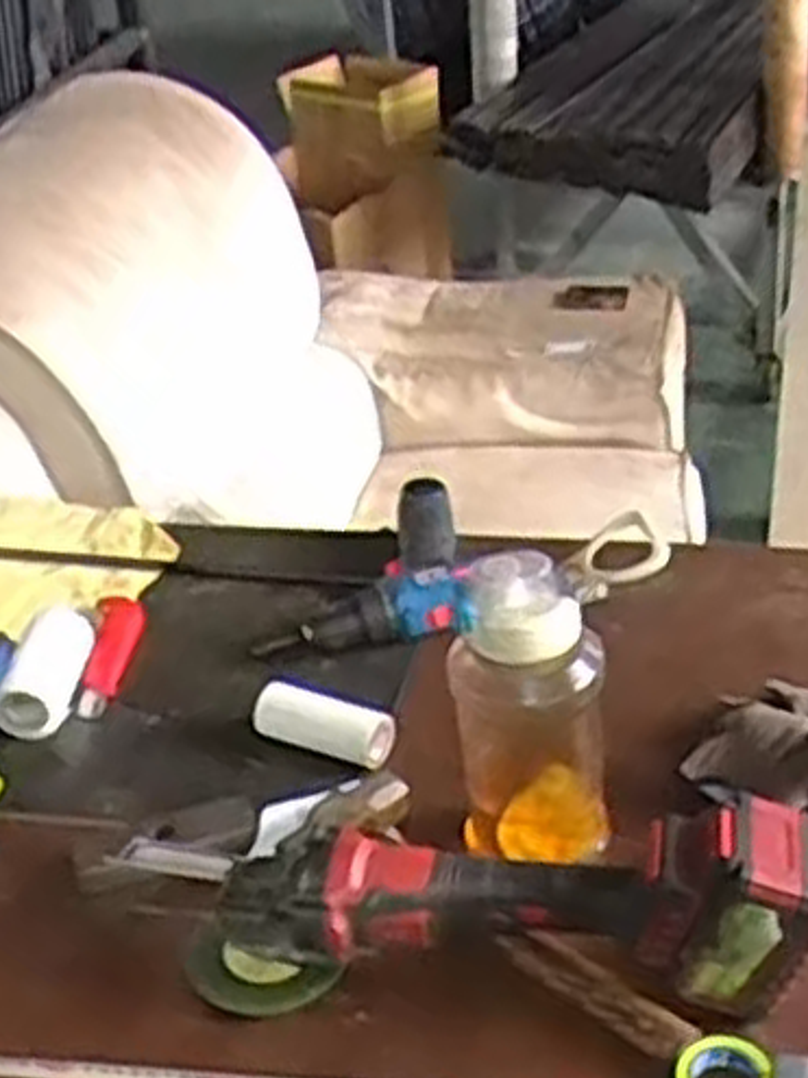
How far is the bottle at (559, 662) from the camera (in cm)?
94.2
